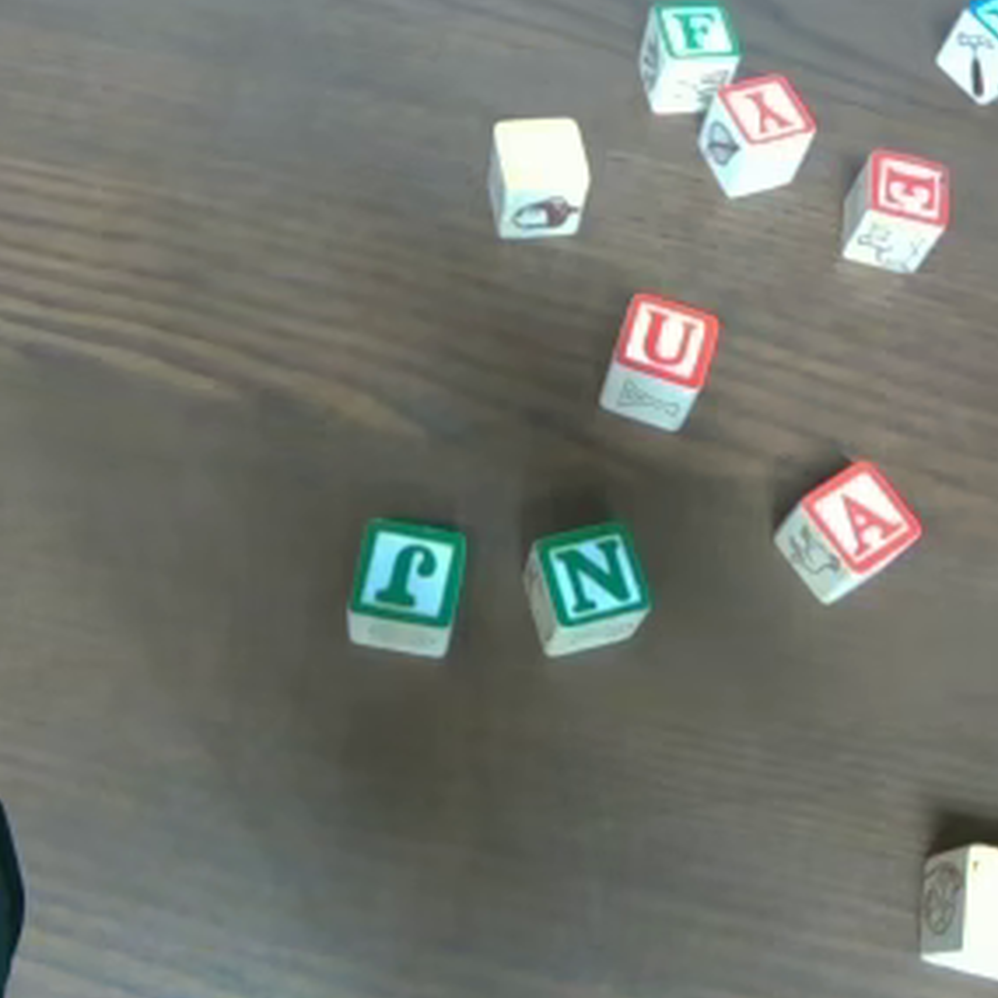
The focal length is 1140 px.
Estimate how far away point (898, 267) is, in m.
0.439
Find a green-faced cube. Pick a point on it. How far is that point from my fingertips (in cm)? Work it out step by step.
Where the fingertips would meet: pixel (546, 860), depth ≈ 9.5 cm
Green-faced cube: pixel (404, 593), depth ≈ 32.8 cm
Ahead = object depth - fingertip depth = 32.8 - 9.5 = 23.3 cm
Right of the fingertips ≈ -4.3 cm
Down from the fingertips ≈ 0.5 cm
Total distance = √(ahead² + right² + down²) = √(23.3² + (-4.3)² + 0.5²) = 23.7 cm
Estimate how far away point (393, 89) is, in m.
0.447
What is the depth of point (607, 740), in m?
0.347
